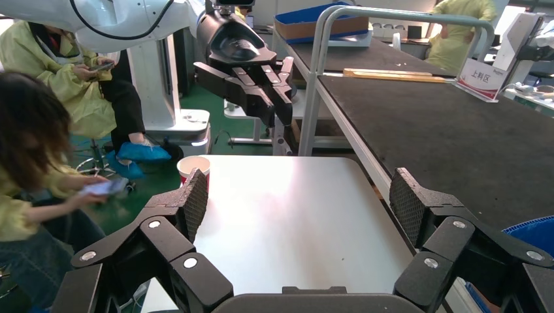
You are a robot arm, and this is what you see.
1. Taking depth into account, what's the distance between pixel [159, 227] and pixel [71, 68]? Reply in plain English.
The distance separating pixel [159, 227] and pixel [71, 68] is roughly 176 cm.
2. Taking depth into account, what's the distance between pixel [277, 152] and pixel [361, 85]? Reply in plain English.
The distance separating pixel [277, 152] and pixel [361, 85] is roughly 74 cm.
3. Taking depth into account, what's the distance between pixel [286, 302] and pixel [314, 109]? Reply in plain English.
The distance separating pixel [286, 302] and pixel [314, 109] is roughly 118 cm.
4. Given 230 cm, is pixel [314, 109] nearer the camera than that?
yep
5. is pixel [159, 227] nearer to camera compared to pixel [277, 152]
yep
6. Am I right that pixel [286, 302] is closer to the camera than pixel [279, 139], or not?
yep
